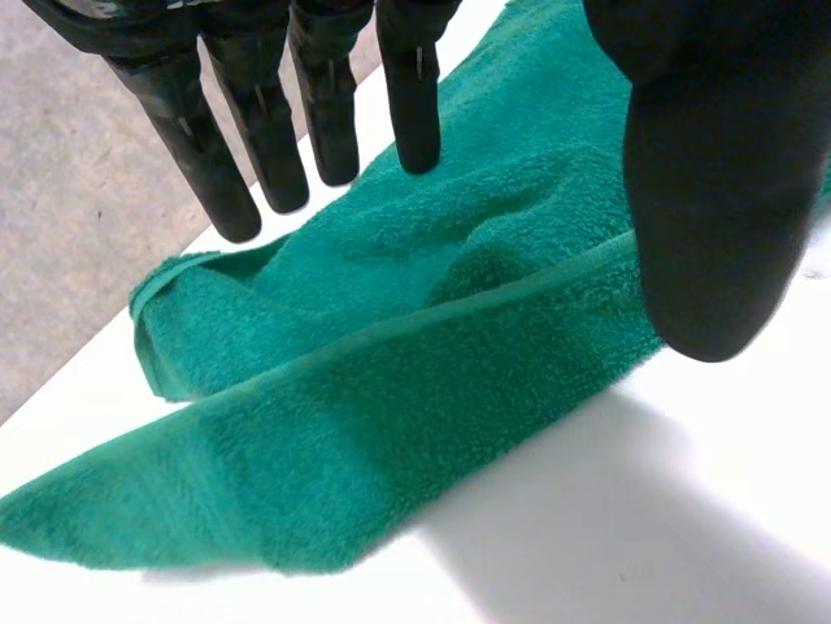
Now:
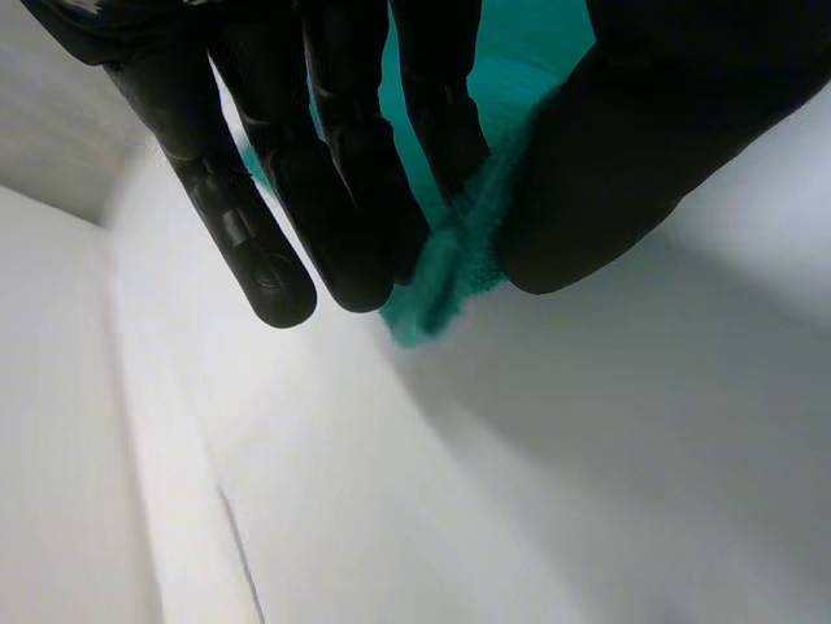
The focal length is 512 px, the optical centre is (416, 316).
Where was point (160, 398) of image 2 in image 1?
out of view
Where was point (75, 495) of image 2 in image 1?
out of view
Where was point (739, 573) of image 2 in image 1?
out of view
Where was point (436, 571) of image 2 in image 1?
out of view
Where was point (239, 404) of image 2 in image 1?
out of view
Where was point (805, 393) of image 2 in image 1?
out of view
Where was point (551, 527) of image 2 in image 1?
out of view
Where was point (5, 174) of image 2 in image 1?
out of view
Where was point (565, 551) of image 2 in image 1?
out of view
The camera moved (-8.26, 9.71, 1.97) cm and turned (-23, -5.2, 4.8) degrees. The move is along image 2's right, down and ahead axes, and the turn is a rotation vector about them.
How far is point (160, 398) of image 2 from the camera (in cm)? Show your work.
Same point in image 1: out of view, so can't triangulate
Depth ≈ 36.6 cm
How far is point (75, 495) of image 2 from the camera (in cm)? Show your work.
Same point in image 1: out of view, so can't triangulate
Depth ≈ 31.5 cm
